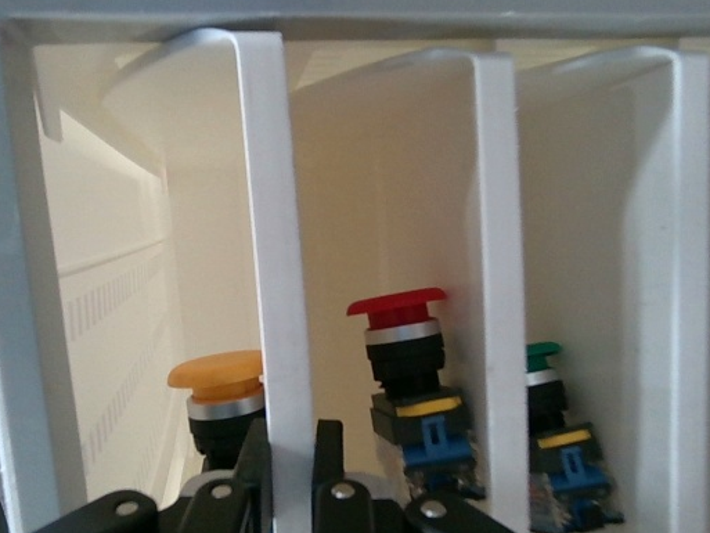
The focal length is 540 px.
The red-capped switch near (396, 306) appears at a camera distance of 0.20 metres.
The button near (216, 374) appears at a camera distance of 0.20 metres.
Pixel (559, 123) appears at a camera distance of 0.22 metres.
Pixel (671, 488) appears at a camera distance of 0.19 metres.
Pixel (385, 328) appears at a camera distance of 0.20 metres.
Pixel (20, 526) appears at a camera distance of 0.13 metres.
